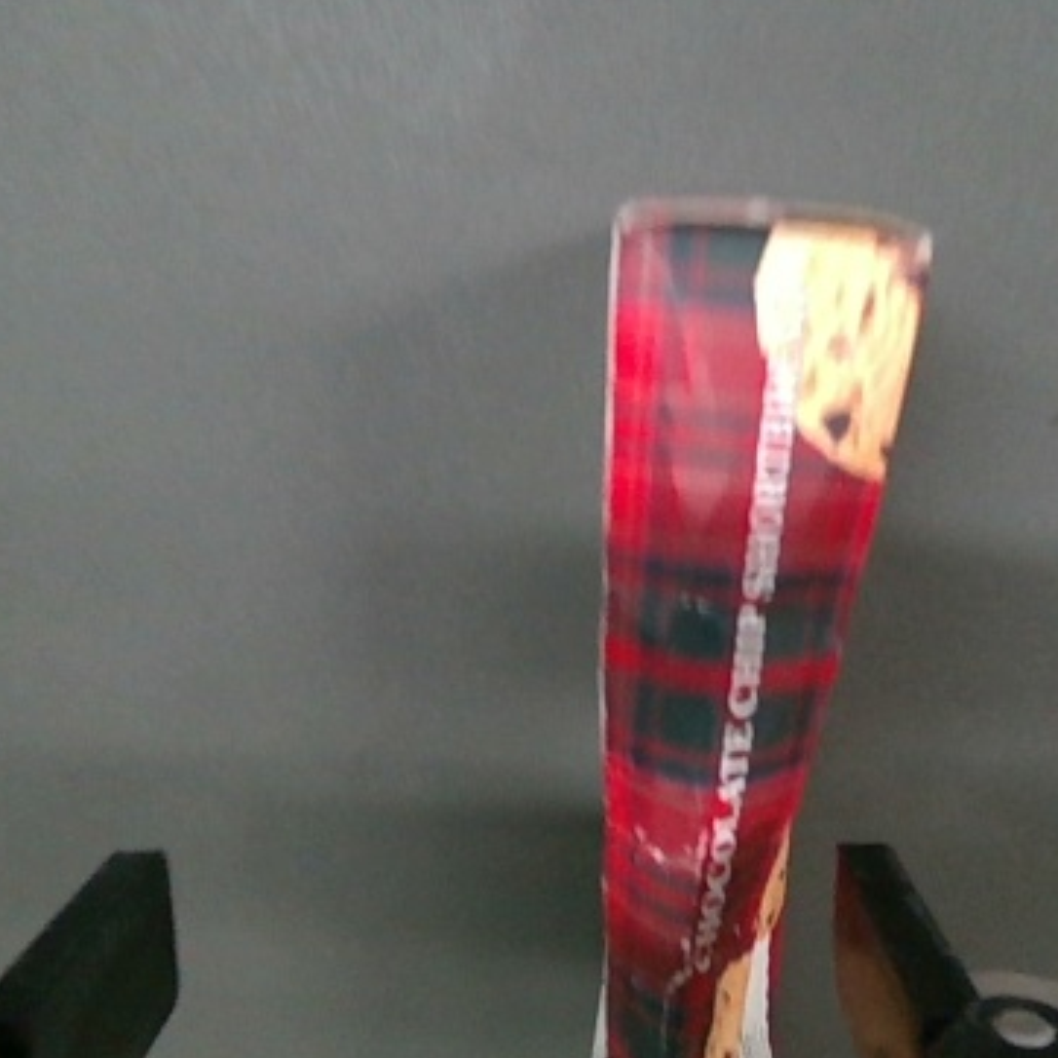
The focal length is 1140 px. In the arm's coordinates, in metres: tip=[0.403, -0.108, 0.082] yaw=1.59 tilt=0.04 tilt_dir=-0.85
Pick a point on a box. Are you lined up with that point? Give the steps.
Box: at (746, 679)
Going straight down, the gripper lands at: (529, 663)
Offset right in the image ≈ 0.034 m
Offset up in the image ≈ 0.033 m
Image right, in the arm's axes = (cos(yaw), sin(yaw)) = (cos(1.59), sin(1.59)) = (-0.019, 1.000)
Image up, in the arm's axes = (-sin(yaw), cos(yaw)) = (-1.000, -0.019)
Move = offset right × image right + offset up × image up = 0.034 × (-0.019, 1.000) + 0.033 × (-1.000, -0.019) = (-0.034, 0.033) m
New position = tip + move = (0.403, -0.108) + (-0.034, 0.033) = (0.369, -0.075) m
Distance to move = √((-0.034)² + 0.033²) = 0.047 m
Lined up (within 0.02 m)? 0.047 ≥ 0.02, so no
